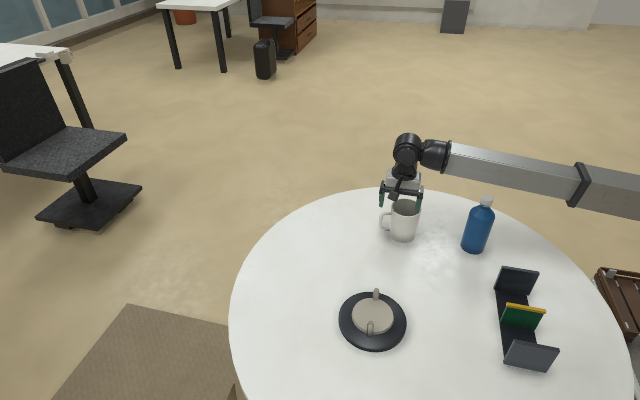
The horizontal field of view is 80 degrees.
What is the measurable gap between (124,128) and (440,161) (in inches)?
126.65

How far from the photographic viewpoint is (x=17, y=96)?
6.858 feet

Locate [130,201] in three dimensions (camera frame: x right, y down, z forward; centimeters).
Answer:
(-123.9, 1.0, 251.3)

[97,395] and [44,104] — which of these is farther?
[44,104]

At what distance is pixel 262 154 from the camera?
3028 millimetres

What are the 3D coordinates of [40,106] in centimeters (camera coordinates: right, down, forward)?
(-161.9, -54.2, 222.7)

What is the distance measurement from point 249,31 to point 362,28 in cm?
178.2

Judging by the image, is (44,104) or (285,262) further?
(44,104)

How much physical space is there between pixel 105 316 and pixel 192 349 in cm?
50.4

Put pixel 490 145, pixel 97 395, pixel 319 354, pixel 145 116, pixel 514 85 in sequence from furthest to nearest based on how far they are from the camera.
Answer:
pixel 514 85 → pixel 145 116 → pixel 490 145 → pixel 97 395 → pixel 319 354

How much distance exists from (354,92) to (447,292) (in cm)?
327.2

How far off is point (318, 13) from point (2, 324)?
6.291 meters

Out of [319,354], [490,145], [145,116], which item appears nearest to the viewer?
[319,354]

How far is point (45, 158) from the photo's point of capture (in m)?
2.119

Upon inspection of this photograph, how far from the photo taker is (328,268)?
1.115 m

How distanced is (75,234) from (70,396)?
1.080 meters

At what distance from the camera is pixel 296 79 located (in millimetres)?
4331

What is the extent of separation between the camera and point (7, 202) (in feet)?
8.417

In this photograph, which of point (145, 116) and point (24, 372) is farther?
point (145, 116)

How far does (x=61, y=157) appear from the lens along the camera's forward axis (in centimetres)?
212.6

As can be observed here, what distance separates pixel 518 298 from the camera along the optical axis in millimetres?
1018

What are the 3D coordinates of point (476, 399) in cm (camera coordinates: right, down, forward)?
(33.2, 42.3, 81.6)

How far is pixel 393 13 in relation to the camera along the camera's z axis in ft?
20.743
